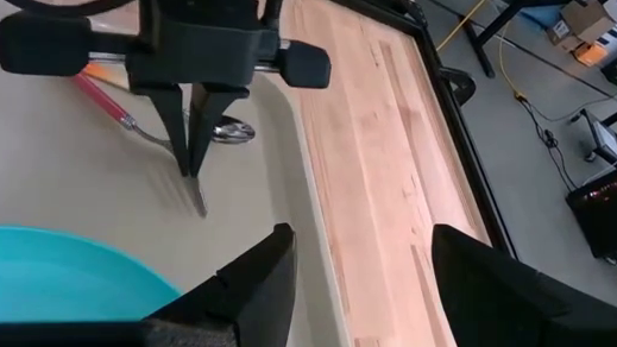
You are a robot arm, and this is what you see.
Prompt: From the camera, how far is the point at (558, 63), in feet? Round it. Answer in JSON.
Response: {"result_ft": 13}

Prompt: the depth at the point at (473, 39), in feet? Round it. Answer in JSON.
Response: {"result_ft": 10}

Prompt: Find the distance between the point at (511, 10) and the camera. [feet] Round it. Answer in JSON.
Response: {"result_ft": 10}

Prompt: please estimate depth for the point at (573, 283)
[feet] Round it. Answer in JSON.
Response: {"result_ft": 7}

